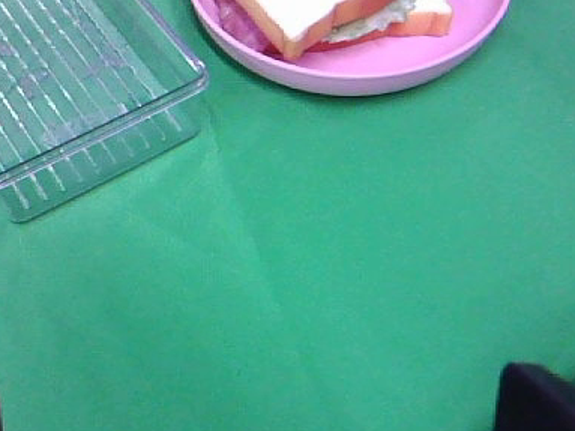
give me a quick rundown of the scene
A green surface fills most of the view, with a clear ribbed tray at the upper left and a pink plate holding a sandwich at the top, partly cut off. A dark object, possibly part of the gripper, pokes in at the lower right corner.
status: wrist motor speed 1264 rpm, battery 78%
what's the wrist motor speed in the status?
1264 rpm
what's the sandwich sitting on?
The sandwich is on a pink plate.
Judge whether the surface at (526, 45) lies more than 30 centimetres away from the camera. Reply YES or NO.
YES
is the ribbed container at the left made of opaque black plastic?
No, it's clear and see-through.
